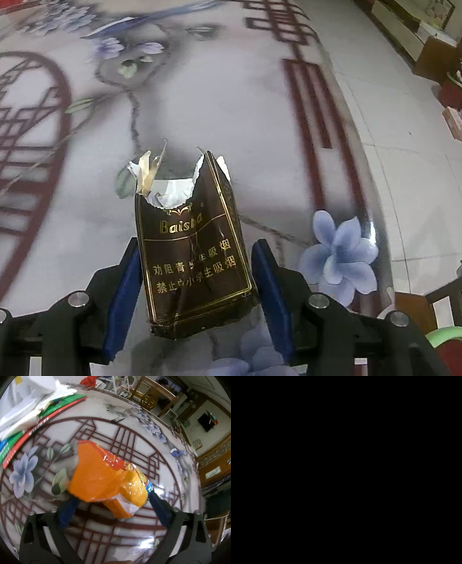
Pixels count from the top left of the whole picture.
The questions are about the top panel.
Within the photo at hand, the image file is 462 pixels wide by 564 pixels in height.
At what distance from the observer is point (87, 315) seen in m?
0.07

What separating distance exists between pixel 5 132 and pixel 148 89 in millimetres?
144

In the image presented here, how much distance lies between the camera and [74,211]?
0.549 ft

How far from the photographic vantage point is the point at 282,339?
72 mm

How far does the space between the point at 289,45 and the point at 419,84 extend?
82.72 inches

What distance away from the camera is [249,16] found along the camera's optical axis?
1.120 feet

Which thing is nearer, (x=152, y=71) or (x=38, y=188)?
(x=38, y=188)

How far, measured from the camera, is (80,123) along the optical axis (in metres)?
0.21

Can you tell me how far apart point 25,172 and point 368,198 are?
0.26 meters

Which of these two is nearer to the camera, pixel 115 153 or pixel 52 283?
pixel 52 283

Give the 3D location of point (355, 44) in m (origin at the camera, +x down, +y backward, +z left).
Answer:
(-1.117, -1.905, -1.031)

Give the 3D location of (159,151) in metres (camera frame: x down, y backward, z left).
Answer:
(-0.027, -0.200, 0.051)

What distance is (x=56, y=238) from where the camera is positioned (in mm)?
155

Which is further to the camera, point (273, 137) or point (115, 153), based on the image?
point (273, 137)

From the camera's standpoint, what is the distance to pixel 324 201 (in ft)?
0.62

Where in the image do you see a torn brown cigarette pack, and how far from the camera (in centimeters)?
(193,257), 11.4 centimeters

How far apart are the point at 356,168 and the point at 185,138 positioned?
5.32 inches

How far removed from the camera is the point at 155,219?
11.9cm
